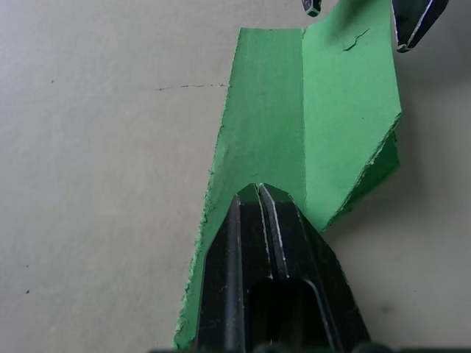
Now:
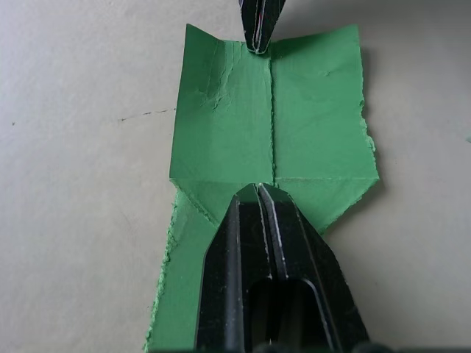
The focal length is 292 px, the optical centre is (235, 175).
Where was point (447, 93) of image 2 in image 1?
[468, 100]
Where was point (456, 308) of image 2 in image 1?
out of view
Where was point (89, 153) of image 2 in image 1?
[126, 116]
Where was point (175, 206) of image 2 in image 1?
[209, 172]
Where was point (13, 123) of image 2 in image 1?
[52, 81]
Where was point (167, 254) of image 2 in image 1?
[200, 215]
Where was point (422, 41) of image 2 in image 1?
[447, 51]
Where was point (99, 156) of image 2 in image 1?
[136, 120]
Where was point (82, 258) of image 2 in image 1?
[115, 212]
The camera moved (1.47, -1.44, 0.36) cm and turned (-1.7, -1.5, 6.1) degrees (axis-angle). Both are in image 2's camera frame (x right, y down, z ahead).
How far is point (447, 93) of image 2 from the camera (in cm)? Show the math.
Match in image 1: (468, 100)
Lens distortion: too large to triangulate
Estimated depth ≈ 12.5 cm
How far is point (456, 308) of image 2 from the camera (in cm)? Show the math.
Match in image 1: out of view, so can't triangulate
Estimated depth ≈ 8.8 cm
